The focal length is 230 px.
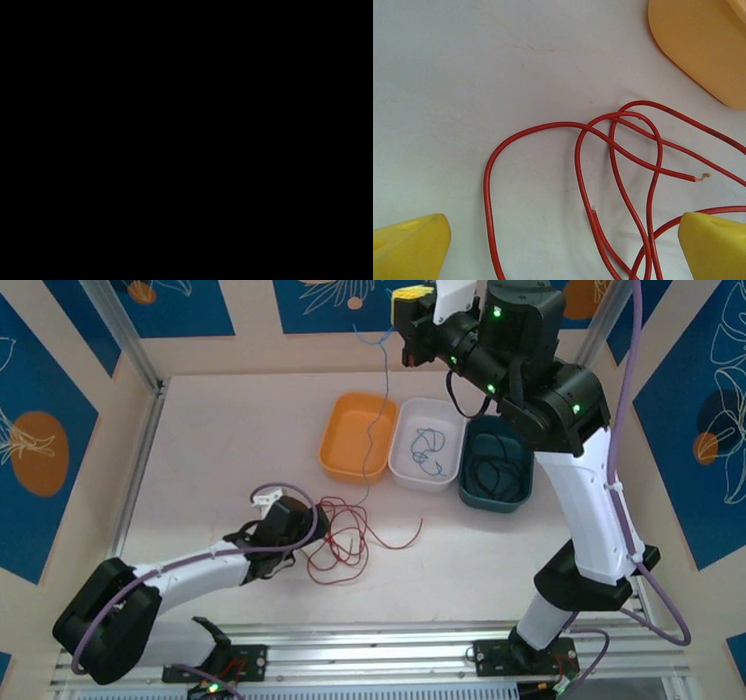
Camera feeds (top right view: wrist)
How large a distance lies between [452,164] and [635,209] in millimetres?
115

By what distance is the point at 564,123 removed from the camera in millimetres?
140

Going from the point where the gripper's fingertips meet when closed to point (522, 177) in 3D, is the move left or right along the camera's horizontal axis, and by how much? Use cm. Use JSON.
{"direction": "left", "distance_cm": 2.2}

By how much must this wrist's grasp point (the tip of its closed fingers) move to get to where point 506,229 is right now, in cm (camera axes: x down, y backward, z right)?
(1.2, -2.7, -2.9)

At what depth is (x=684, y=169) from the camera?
0.568 ft

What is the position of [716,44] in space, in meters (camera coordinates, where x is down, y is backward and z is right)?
(-0.062, -0.148, 0.102)

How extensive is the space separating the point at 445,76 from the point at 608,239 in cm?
13.3

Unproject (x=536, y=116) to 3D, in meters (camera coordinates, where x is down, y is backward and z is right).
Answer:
(-0.013, -0.137, -0.014)

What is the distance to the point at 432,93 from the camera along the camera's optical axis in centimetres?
11.8

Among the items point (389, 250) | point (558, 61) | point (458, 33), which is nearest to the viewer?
point (389, 250)

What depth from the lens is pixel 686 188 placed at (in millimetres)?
171

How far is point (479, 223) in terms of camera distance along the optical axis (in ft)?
0.379

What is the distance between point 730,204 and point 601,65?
0.510 ft

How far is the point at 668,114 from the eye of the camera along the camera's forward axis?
0.579 feet

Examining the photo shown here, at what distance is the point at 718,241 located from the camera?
7.1 centimetres

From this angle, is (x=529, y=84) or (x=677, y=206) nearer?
(x=529, y=84)

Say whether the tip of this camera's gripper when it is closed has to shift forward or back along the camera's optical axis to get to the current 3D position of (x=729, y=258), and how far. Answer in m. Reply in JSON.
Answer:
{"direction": "back", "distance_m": 0.027}

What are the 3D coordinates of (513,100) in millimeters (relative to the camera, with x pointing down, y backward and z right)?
(-23, -133, -27)

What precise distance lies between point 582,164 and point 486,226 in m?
0.064

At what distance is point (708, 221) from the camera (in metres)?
0.080

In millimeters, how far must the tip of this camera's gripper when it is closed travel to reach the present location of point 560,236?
41

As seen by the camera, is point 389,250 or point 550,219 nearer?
point 389,250

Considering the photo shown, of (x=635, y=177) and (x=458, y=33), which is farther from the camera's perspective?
(x=635, y=177)

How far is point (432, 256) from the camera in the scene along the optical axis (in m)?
0.084

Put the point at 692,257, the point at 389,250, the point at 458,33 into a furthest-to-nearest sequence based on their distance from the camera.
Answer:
the point at 458,33 → the point at 692,257 → the point at 389,250

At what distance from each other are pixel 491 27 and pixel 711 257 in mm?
152

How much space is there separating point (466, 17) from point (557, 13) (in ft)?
0.195
